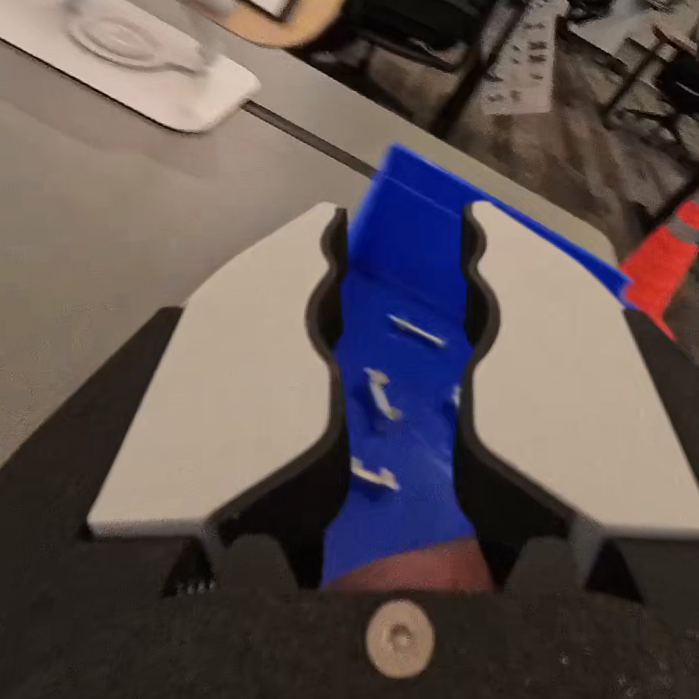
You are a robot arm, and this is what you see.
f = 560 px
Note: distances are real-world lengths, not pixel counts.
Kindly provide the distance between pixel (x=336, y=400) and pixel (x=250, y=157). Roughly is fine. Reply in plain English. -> Roughly 444mm.
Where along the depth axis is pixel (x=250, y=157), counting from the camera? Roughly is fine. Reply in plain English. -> That's 479mm.
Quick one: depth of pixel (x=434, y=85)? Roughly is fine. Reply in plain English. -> Pixel (x=434, y=85) sits about 2799mm away.
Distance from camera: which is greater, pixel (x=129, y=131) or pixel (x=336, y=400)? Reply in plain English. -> Probably pixel (x=129, y=131).
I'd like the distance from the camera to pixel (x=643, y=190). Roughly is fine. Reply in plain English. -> Around 3206mm.
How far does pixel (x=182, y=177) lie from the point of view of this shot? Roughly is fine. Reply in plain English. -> Approximately 424mm.
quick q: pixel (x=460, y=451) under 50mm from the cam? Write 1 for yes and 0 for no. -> 0
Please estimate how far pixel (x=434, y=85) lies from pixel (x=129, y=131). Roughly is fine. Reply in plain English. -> It comes to 2757mm.
